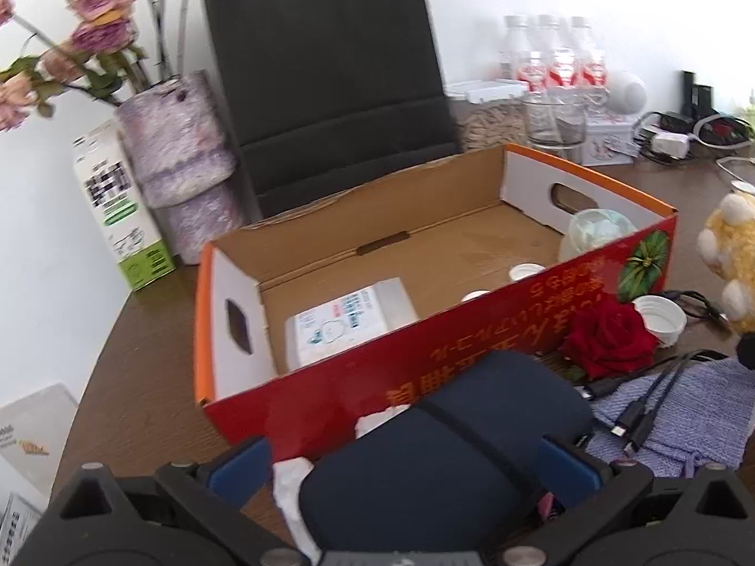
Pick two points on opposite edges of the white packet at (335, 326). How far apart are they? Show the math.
Physical size ≈ 8.3 cm
Edges: (286, 346), (408, 297)
Size in pixels = √((408 − 286)² + (346 − 297)²) = 131 px
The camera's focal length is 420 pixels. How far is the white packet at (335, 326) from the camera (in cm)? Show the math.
Depth = focal length × physical size ÷ size in pixels = 420 × 8.3 ÷ 131 = 26.6 cm
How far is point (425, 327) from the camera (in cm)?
20.3
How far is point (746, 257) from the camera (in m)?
0.149
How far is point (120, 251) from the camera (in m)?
0.455
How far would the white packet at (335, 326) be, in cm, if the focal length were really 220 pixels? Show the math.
Depth = focal length × physical size ÷ size in pixels = 220 × 8.3 ÷ 131 = 13.9 cm
